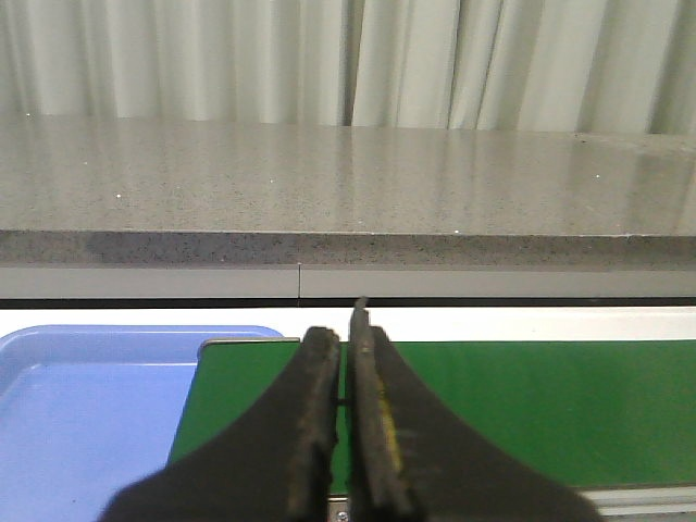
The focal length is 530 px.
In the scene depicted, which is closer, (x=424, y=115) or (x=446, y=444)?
(x=446, y=444)

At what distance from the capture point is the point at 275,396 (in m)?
0.09

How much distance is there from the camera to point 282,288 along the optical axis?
2.013 ft

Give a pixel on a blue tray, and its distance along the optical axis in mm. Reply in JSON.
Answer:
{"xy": [88, 414], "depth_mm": 440}

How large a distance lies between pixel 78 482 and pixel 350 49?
916mm

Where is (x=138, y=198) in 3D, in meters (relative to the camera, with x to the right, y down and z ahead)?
(-0.258, -0.047, 0.658)

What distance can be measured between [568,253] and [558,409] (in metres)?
0.28

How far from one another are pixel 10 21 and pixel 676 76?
53.67 inches

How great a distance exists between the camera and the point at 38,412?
440mm

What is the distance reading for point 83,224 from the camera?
573 millimetres

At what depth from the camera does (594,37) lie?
1.08 m

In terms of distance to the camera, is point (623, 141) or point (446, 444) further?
point (623, 141)

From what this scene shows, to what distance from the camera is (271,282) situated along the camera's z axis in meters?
0.61

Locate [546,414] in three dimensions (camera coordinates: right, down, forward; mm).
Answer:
(135, 122, 368)

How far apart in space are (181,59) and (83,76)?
21.5 cm

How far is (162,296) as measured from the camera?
0.60 m

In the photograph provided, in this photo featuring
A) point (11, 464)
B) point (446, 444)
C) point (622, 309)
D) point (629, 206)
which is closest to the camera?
point (446, 444)

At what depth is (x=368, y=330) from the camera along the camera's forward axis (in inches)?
4.49
